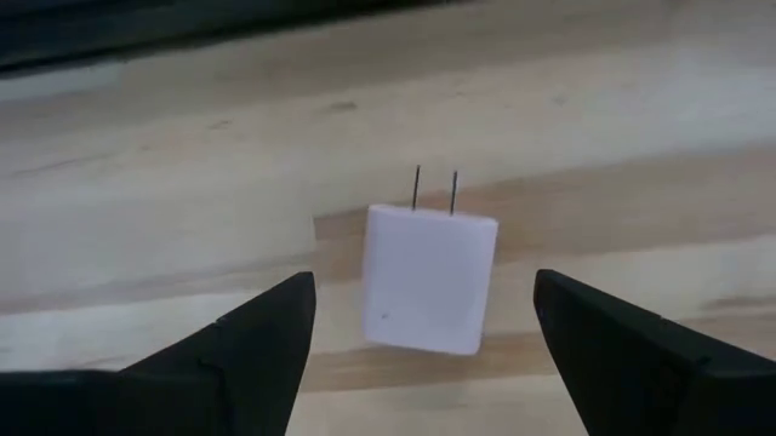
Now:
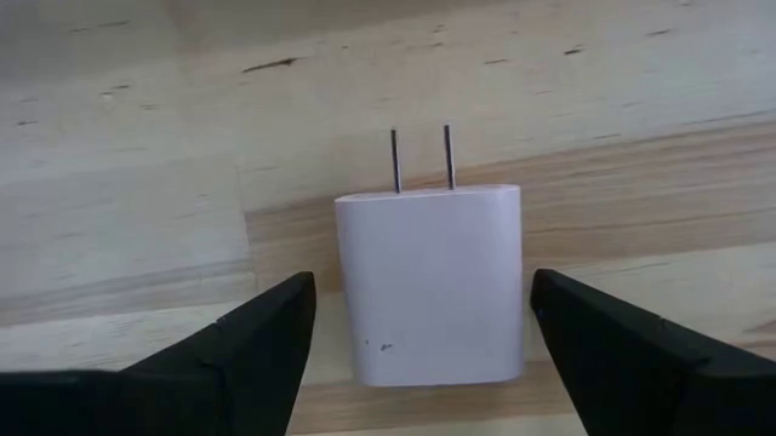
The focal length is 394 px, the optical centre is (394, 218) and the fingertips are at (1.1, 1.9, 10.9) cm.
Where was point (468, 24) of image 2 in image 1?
[480, 81]
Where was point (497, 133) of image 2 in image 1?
[497, 161]
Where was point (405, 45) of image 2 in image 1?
[435, 94]
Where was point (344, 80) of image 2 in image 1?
[389, 121]
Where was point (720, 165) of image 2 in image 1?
[664, 185]
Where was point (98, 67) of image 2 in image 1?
[207, 107]
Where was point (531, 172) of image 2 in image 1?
[523, 189]
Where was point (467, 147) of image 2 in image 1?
[475, 171]
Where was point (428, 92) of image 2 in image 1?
[447, 132]
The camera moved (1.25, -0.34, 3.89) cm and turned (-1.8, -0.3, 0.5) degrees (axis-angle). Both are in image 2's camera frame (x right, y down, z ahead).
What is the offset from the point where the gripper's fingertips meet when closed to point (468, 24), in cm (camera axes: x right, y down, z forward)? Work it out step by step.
In image 1: (480, 81)
Lens distortion: small
With the camera's turn undone = (480, 81) rotated by (1.8, 0.3, -0.5) degrees = (482, 66)
Disparity in y = 66 − 24 = 42 px
Pixels from centre = 66 − 218 = -152 px
Depth = (focal length × move down − pixels from centre × move ahead) / disparity = (394 × (-0.34) − (-152) × 3.89) / 42 = (-133.96 − (-591.28)) / 42 = 457.32 / 42 = 10.9 cm
Right of the camera = (x − centre x) × depth / focal length = (468 − 394) × 10.9 / 394 = 2.0 cm
Down from the camera = (y − centre y) × depth / focal length = (24 − 218) × 10.9 / 394 = -5.4 cm
Offset = (right, down, depth) − fingertips = (2.0, -5.4, 10.9) − (1.1, 1.9, 10.9) = (0.9, -7.3, 0.0) cm
Between the fingers? no
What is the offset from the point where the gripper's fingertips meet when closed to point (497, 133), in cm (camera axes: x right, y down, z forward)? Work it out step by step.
In image 1: (497, 161)
Lens distortion: small
With the camera's turn undone = (497, 161) rotated by (1.8, 0.3, -0.5) degrees = (499, 147)
Disparity in y = 147 − 133 = 14 px
Pixels from centre = 147 − 218 = -71 px
Depth = (focal length × move down − pixels from centre × move ahead) / disparity = (394 × (-0.34) − (-71) × 3.89) / 14 = (-133.96 − (-276.19)) / 14 = 142.23 / 14 = 10.2 cm
Right of the camera = (x − centre x) × depth / focal length = (497 − 394) × 10.2 / 394 = 2.7 cm
Down from the camera = (y − centre y) × depth / focal length = (133 − 218) × 10.2 / 394 = -2.2 cm
Offset = (right, down, depth) − fingertips = (2.7, -2.2, 10.2) − (1.1, 1.9, 10.9) = (1.6, -4.1, -0.7) cm
Between the fingers? no
